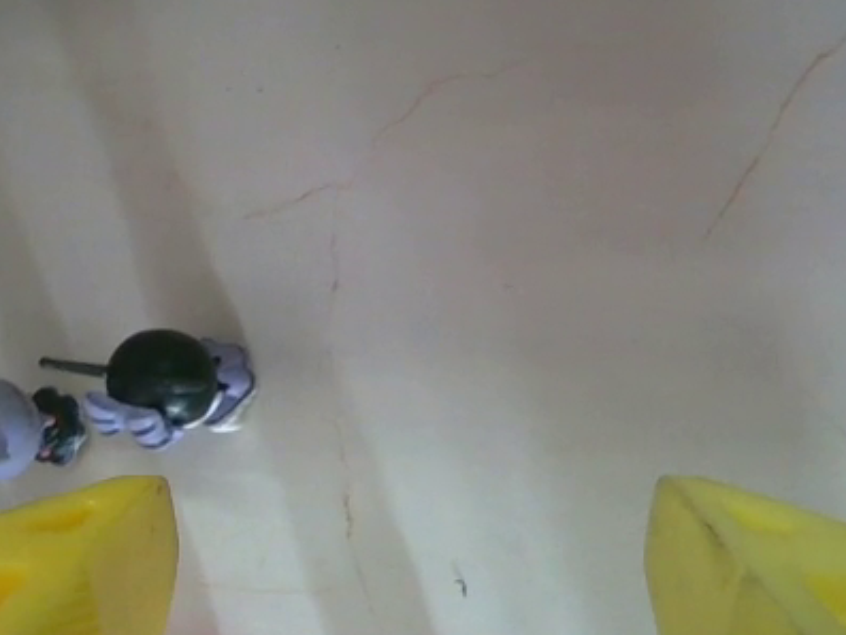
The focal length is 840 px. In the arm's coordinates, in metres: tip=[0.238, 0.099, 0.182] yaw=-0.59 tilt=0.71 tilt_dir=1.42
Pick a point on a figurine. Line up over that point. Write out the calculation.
Figurine: at (175, 380)
Going straight down, the gripper lands at: (607, 419)
Gap right in the picture ≈ -0.126 m
Gap up in the picture ≈ 0.012 m
Picture right, in the arm's axes = (cos(yaw), sin(yaw)) = (cos(-0.59), sin(-0.59)) = (0.831, -0.556)
Picture up, in the arm's axes = (-sin(yaw), cos(yaw)) = (0.556, 0.831)
Move = gap right × picture right + gap up × picture up = -0.126 × (0.831, -0.556) + 0.012 × (0.556, 0.831) = (-0.098, 0.080) m
New position = tip + move = (0.238, 0.099) + (-0.098, 0.080) = (0.140, 0.179) m
Distance to move = √((-0.098)² + 0.080²) = 0.127 m
Already lined up (within 0.02 m)? 0.127 ≥ 0.02, so no
